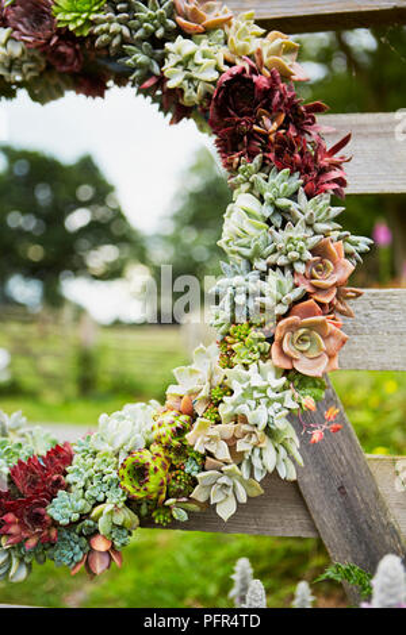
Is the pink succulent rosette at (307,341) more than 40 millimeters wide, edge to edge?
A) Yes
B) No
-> A
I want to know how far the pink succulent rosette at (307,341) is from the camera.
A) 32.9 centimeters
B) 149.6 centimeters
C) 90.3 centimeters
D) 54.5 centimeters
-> C
